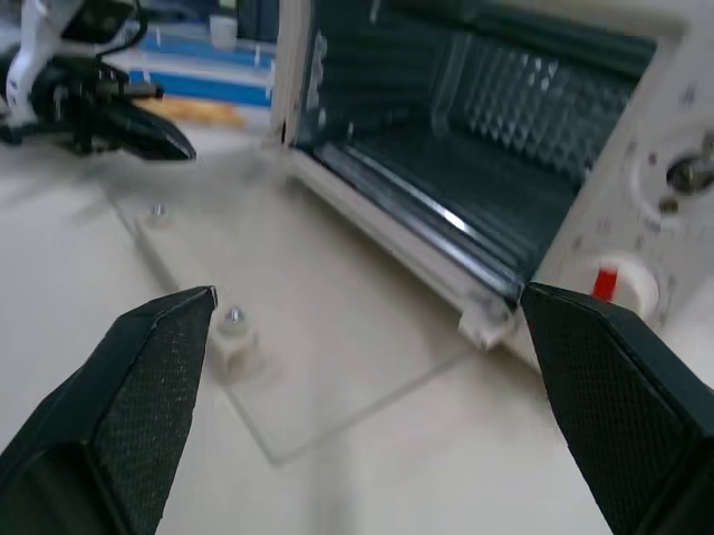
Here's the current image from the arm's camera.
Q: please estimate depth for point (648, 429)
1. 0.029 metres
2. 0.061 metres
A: 2
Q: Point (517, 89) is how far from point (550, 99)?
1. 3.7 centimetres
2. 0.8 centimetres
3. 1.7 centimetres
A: 1
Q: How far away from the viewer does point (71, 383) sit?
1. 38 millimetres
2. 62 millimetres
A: 2
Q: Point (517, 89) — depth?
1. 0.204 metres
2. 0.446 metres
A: 2
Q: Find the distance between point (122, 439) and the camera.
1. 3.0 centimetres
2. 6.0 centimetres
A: 2
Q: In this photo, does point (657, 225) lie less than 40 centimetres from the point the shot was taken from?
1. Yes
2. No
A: 1
